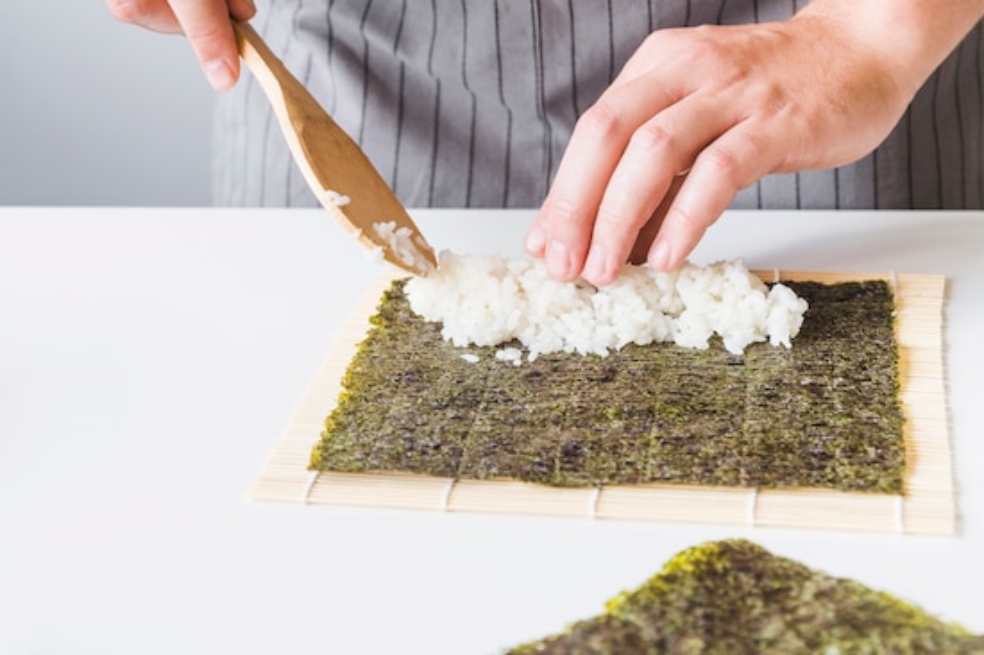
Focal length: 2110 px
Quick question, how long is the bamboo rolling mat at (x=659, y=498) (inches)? That's around 8.8 inches.
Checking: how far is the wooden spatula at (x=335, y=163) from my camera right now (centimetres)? Approximately 78.4 centimetres.
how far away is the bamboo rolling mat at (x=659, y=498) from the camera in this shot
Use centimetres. I'd estimate 67.5 centimetres.
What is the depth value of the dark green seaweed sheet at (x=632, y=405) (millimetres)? 718 millimetres.
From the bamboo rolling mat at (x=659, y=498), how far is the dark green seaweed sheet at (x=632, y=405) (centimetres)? Somewhere around 5.2 centimetres.
